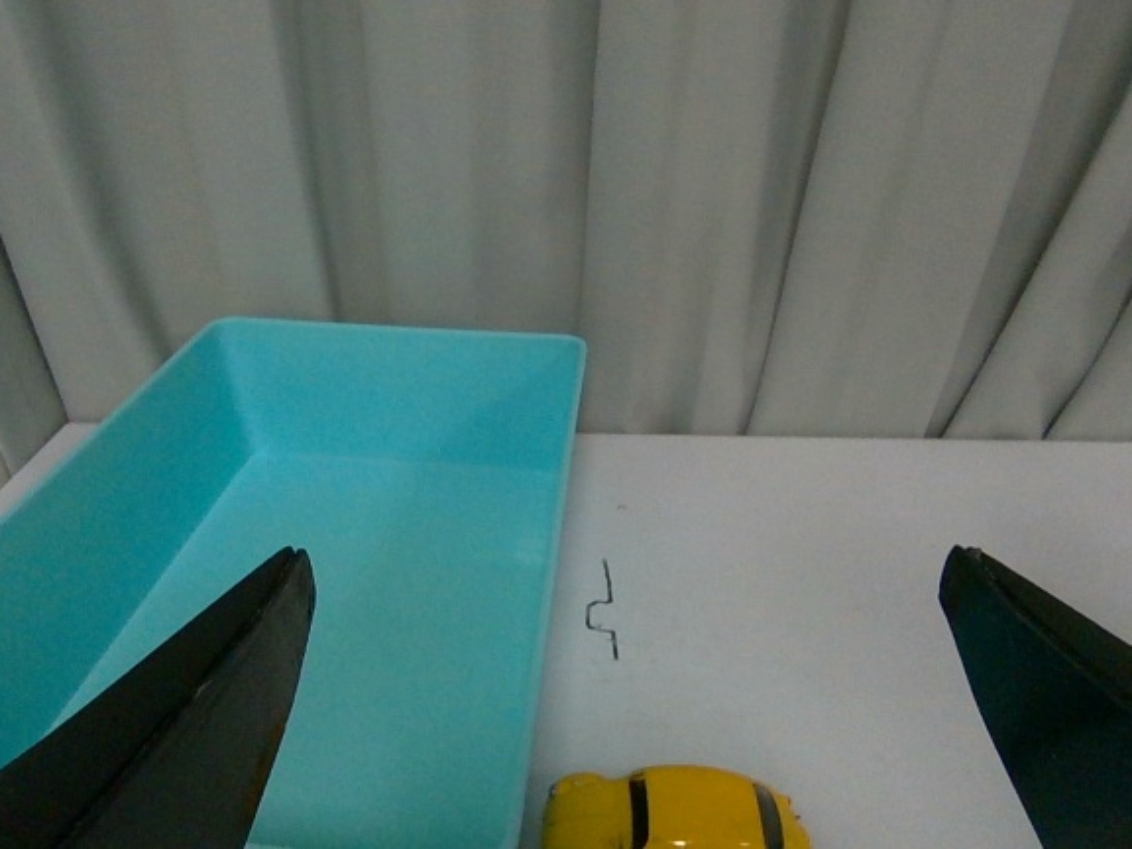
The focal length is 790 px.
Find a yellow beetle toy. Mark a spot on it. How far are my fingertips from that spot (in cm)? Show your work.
Where the fingertips would meet: at (614, 554), depth ≈ 10.2 cm
Yellow beetle toy: at (675, 810), depth ≈ 30.3 cm
Forward = object depth - fingertip depth = 30.3 - 10.2 = 20.1 cm
Right of the fingertips ≈ 4.1 cm
Down from the fingertips ≈ 14.3 cm
Total distance = √(forward² + right² + down²) = √(20.1² + 4.1² + 14.3²) = 25.0 cm
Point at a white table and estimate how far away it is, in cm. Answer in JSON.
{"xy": [861, 574], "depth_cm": 46.9}
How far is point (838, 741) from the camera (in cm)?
37.4
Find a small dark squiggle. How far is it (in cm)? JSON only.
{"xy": [608, 586], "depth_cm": 45.6}
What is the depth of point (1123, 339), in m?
0.535
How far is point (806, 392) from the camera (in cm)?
56.1
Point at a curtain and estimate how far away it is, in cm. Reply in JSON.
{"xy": [702, 164], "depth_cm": 45.8}
